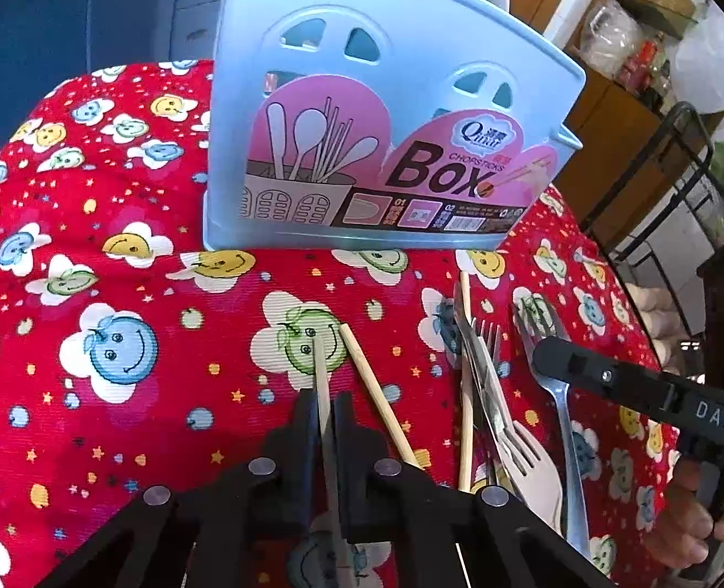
**In this picture, how far from the camera is pixel x=531, y=323, in mm? Tell me briefly.**
The z-distance from the camera to pixel x=531, y=323 is 189 mm.

**pixel x=401, y=131 further than 200 mm from cam
Yes or no?**
no

**which one is more distant pixel x=256, y=159 or pixel x=70, y=215
Tell me briefly.**
Given pixel x=256, y=159 and pixel x=70, y=215, the farther one from the lens is pixel x=70, y=215.

**Work out whether pixel x=453, y=276 or pixel x=459, y=493 is the more distant one. Tell me briefly.**
Measured from the camera, the farther of pixel x=453, y=276 and pixel x=459, y=493 is pixel x=453, y=276.

